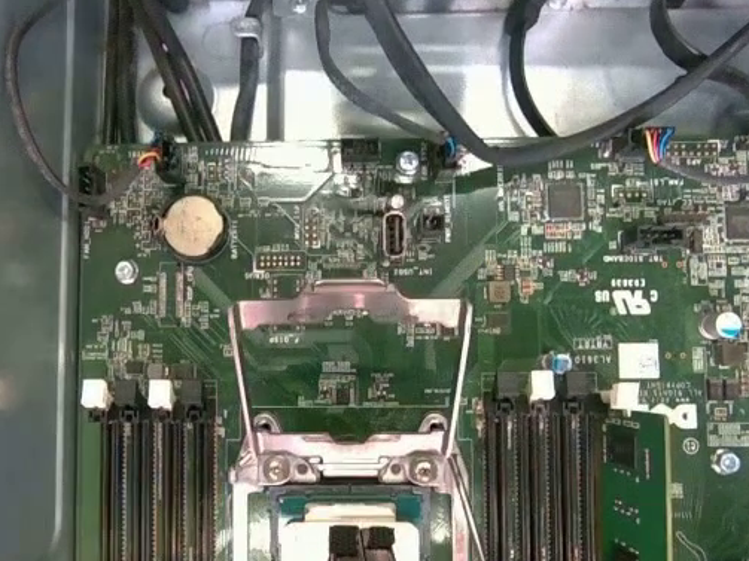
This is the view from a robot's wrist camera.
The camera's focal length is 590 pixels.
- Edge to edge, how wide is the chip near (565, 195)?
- Roughly 0.012 meters
